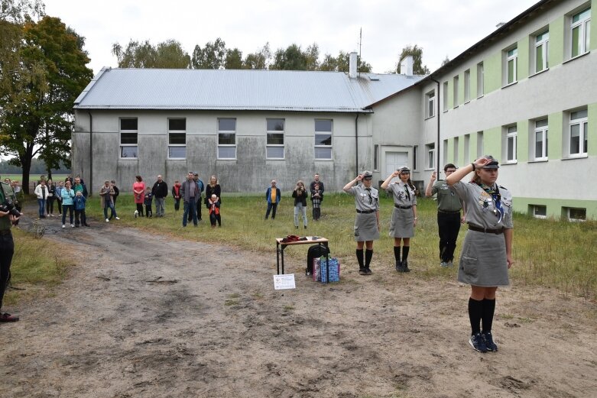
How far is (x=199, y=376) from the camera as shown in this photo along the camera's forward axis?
4.53 m

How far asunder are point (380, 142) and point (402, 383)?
27.6m

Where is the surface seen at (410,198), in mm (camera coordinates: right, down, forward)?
(2073, -14, 9258)

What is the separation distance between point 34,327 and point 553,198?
16724mm

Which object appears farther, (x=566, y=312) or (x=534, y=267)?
(x=534, y=267)

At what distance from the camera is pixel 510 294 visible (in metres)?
7.62

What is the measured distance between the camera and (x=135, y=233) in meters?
16.2

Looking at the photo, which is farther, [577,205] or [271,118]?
[271,118]

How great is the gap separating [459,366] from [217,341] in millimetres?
2550

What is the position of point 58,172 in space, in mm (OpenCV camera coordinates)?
(-21073, -2349, 43750)

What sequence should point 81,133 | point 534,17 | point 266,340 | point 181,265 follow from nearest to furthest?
point 266,340 < point 181,265 < point 534,17 < point 81,133

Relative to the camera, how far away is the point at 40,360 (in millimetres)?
5008

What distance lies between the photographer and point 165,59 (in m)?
46.6

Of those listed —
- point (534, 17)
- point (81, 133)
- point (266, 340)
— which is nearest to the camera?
point (266, 340)

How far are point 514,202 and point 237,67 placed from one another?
122 ft

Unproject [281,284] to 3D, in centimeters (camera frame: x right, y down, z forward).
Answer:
(-28, 141, 819)

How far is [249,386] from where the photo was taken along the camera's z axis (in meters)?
4.33

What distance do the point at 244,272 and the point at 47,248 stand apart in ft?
18.5

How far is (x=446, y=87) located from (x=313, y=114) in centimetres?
785

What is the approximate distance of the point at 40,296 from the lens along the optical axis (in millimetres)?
7711

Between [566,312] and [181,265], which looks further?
[181,265]

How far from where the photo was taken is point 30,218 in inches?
826

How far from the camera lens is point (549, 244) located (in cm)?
1173
